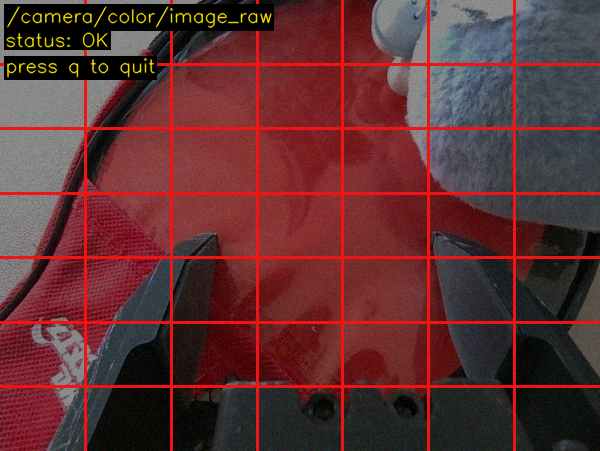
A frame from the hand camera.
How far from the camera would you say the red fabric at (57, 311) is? About 11.7 cm from the camera.
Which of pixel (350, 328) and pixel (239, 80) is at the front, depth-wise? That's pixel (350, 328).
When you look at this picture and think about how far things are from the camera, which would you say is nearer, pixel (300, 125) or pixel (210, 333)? Pixel (210, 333).
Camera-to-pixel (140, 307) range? Pixel (140, 307) sits about 8.2 cm away.
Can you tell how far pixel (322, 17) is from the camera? Somewhere near 15.0 cm.
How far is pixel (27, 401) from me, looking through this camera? Estimated at 10.7 cm.
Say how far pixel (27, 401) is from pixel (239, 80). That's roughly 12.8 cm.
